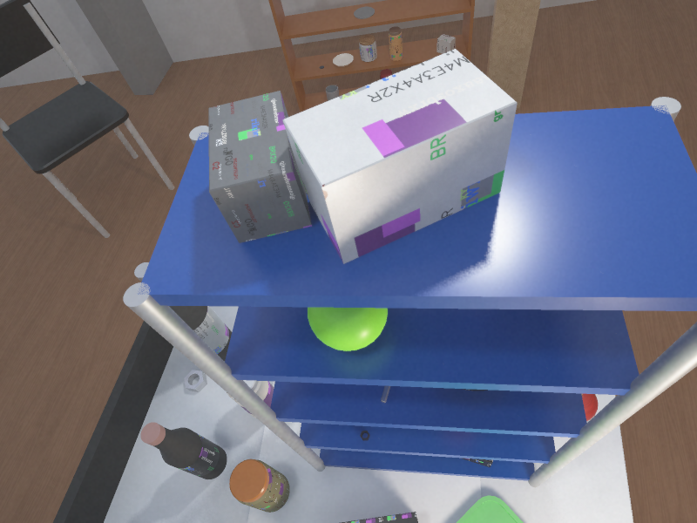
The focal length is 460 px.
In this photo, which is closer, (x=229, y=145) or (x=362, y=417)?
(x=229, y=145)

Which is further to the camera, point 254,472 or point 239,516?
point 239,516

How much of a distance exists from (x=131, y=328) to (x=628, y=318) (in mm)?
1884

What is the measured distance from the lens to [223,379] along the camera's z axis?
0.428m

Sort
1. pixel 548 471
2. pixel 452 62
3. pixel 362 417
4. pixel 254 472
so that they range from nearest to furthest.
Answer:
pixel 452 62 → pixel 362 417 → pixel 548 471 → pixel 254 472

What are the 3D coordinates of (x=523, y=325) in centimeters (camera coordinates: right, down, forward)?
(16.1, 5.9, 42.0)

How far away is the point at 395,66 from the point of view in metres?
2.215

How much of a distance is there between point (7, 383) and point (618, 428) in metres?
2.098

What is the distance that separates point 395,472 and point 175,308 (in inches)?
18.88

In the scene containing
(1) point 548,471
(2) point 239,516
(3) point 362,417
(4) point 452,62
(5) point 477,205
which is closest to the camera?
(4) point 452,62

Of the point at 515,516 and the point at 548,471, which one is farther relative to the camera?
the point at 515,516

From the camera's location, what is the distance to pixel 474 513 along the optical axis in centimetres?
75.3

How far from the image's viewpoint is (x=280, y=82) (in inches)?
105.13

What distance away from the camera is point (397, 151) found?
0.244 meters

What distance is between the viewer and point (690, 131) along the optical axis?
79.28 inches

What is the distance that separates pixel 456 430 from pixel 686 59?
2.617m

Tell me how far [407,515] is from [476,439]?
164 mm

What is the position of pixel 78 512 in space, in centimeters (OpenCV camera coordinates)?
(-45.7, 42.5, 77.5)

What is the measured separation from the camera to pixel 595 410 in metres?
0.773

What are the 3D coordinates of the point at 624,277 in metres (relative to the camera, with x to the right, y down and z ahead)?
(0.160, 0.009, 0.266)

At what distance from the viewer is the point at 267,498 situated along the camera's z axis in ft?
2.351

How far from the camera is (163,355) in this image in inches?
38.66

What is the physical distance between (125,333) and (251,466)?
4.503 ft
